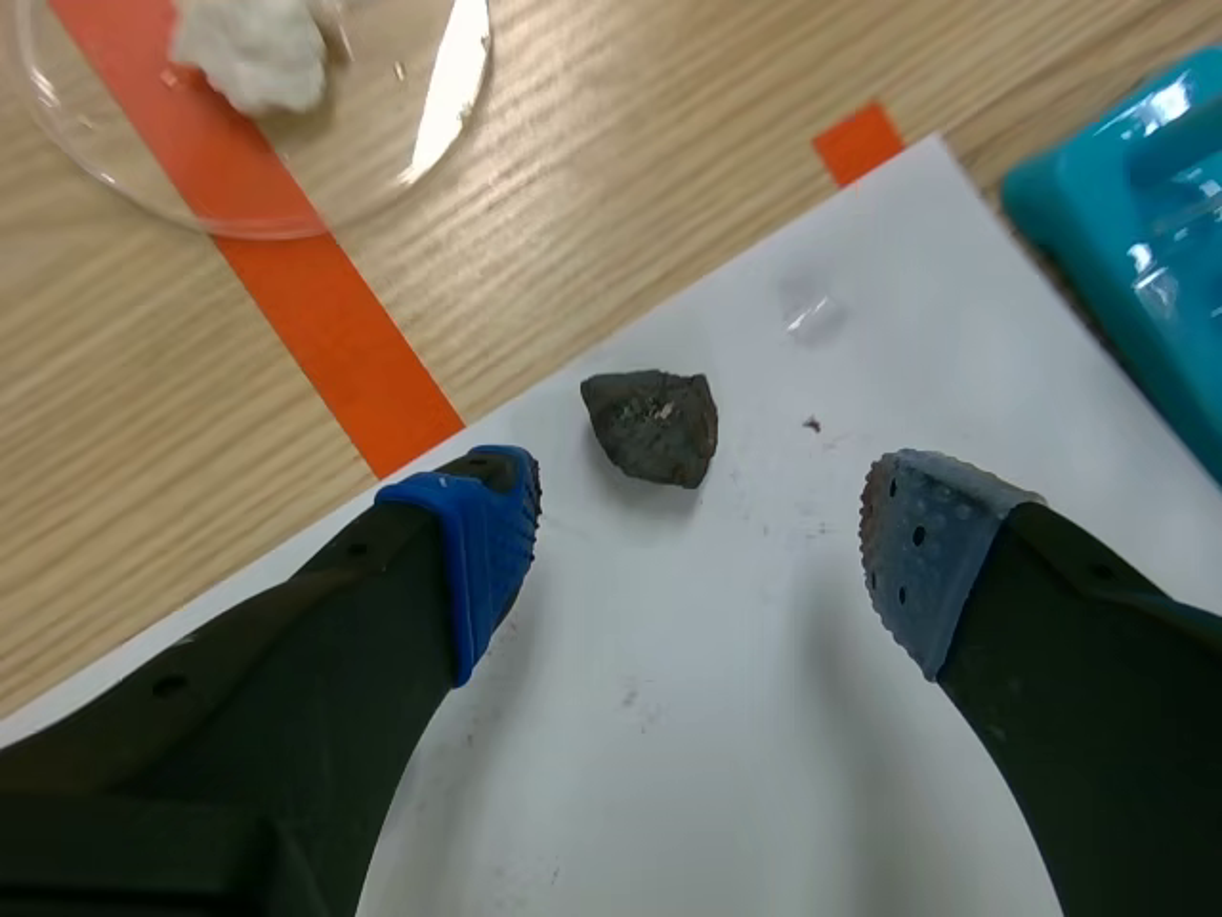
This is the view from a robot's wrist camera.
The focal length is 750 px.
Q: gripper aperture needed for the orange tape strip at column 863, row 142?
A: 1.2 cm
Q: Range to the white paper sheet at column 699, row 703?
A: 15.1 cm
